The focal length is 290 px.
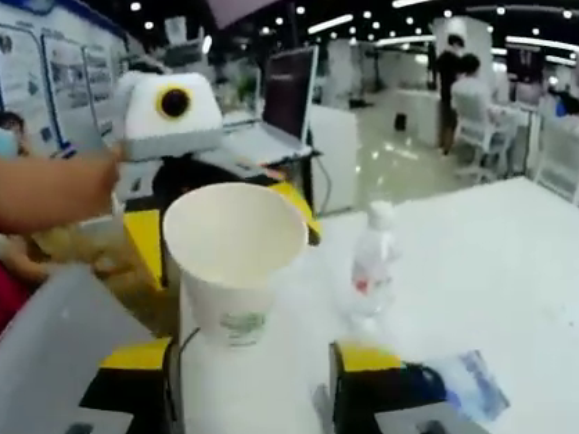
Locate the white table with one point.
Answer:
[550, 291]

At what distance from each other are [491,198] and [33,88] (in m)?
2.760

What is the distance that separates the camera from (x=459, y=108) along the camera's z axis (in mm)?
2456

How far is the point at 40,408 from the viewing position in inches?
5.71

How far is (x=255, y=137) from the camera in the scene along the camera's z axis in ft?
2.808

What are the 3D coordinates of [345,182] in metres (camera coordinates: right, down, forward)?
(0.438, -0.266, 2.248)

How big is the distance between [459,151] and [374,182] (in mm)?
1139

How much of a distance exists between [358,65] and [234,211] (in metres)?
5.270

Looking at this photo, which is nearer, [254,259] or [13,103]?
[254,259]

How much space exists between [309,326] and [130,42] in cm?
520.5

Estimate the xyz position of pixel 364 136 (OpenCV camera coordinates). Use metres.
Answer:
(1.210, -1.253, 4.425)

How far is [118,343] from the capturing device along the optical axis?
0.272m

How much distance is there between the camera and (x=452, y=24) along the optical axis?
11.554ft

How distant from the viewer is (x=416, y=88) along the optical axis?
4.218 m

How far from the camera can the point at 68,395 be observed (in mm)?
179

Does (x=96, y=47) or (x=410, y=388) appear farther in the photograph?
(x=96, y=47)

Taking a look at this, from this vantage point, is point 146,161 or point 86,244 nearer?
point 146,161

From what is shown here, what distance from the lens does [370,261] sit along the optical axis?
34.5cm
